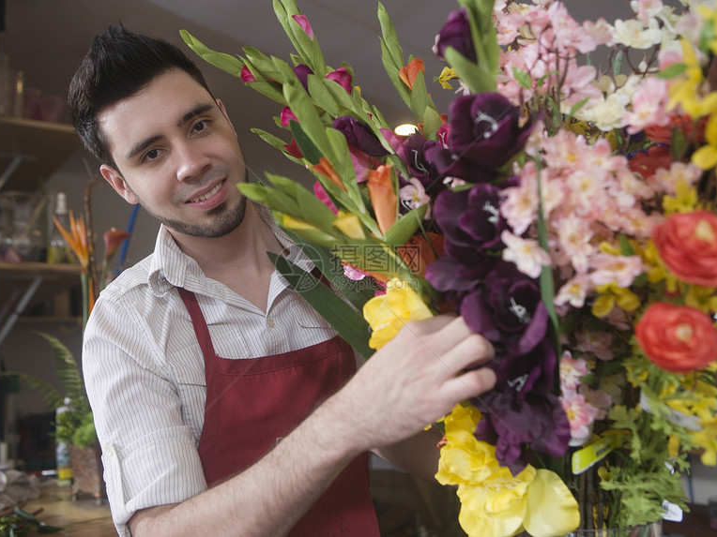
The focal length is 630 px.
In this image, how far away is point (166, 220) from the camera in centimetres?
48

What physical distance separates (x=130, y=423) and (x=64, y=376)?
42.5 inches

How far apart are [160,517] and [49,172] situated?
45.3 inches

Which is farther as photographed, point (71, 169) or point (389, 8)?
point (71, 169)

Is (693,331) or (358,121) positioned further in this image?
(358,121)

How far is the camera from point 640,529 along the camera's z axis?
1.37ft

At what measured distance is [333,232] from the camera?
1.35 feet

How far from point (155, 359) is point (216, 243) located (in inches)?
6.4

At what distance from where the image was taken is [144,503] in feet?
2.06

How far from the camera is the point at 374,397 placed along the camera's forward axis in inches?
16.4

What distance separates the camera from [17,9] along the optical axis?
703 mm

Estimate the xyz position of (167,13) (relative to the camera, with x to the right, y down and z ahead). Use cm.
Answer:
(-15, -20, 49)

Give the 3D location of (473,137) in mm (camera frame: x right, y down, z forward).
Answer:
(63, -72, 348)

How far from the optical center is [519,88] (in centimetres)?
38

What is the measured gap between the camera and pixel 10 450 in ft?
6.33

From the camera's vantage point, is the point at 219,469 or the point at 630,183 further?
the point at 219,469

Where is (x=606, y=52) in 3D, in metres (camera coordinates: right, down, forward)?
(0.16, -0.14, 0.41)

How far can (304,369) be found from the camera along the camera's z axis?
652mm

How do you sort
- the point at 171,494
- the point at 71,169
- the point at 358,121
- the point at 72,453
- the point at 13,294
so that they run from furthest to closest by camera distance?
the point at 13,294 > the point at 72,453 > the point at 71,169 > the point at 171,494 > the point at 358,121

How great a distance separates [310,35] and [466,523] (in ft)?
1.27

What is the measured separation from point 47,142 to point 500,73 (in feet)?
5.05

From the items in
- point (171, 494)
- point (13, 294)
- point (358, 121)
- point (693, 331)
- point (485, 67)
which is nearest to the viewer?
point (693, 331)
